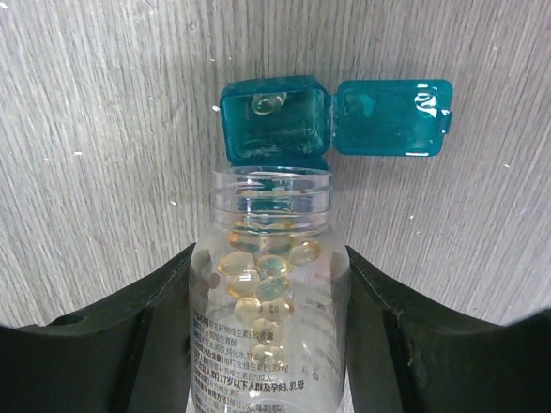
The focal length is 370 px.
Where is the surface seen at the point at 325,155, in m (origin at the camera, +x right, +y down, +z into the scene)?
(0.022, -0.023, 0.167)

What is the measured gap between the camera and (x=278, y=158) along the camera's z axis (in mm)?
141

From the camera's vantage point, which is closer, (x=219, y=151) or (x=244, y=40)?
(x=244, y=40)

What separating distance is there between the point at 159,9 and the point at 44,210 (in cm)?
10.3

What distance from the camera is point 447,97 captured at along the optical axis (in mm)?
123

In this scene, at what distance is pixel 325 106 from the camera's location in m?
0.13

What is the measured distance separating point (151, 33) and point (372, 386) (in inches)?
5.28

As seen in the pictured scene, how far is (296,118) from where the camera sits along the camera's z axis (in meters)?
0.13

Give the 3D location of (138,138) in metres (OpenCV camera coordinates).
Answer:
(-0.057, -0.028, 0.153)

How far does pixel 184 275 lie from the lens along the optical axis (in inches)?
4.39

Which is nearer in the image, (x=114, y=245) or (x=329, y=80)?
(x=329, y=80)

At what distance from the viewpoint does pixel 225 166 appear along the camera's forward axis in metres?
0.16

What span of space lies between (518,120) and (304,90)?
109mm

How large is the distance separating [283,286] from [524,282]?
20.5 centimetres

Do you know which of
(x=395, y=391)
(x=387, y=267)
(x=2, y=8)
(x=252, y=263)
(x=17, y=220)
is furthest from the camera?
(x=387, y=267)

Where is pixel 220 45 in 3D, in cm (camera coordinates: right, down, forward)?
(-2.1, -6.0, 13.7)

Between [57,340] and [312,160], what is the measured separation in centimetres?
11.0

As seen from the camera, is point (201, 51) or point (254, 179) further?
point (201, 51)

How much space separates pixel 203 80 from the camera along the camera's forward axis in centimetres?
14.3

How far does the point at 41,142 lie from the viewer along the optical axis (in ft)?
0.49

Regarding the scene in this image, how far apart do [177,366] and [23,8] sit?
0.422ft

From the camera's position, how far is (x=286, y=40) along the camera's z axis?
13.9 cm

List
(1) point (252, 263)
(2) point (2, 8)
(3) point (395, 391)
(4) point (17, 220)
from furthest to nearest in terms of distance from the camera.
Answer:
(4) point (17, 220) > (2) point (2, 8) > (1) point (252, 263) > (3) point (395, 391)
